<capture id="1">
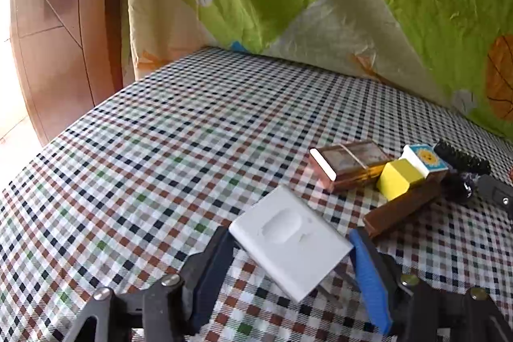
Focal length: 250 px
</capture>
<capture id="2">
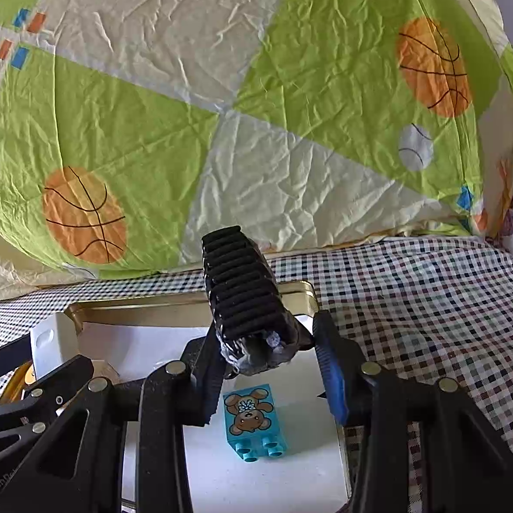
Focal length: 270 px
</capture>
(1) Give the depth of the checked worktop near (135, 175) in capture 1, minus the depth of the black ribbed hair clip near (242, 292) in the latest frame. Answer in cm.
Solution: 7.2 cm
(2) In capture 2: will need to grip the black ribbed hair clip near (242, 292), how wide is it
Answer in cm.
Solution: about 2.9 cm
